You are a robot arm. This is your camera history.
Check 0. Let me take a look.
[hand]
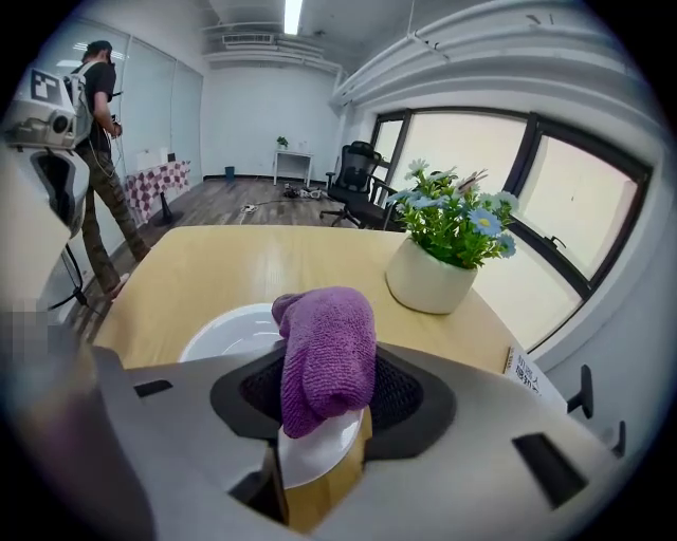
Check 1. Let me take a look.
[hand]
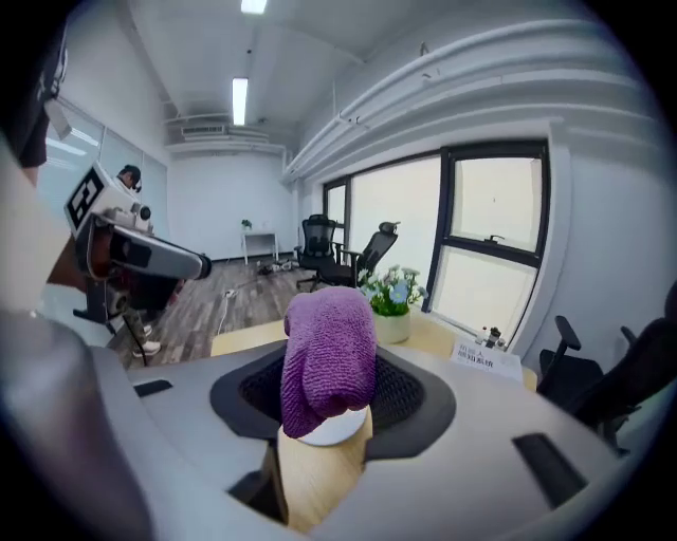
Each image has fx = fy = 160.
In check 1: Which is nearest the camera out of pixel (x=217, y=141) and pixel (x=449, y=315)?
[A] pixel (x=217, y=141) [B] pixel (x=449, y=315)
[B]
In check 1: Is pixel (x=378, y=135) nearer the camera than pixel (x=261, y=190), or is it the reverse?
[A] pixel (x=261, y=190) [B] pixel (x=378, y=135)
[B]
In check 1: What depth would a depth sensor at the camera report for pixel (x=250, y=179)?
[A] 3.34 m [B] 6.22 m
[A]
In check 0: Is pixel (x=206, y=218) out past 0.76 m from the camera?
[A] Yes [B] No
[A]
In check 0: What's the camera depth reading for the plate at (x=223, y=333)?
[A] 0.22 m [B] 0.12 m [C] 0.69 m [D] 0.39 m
[B]
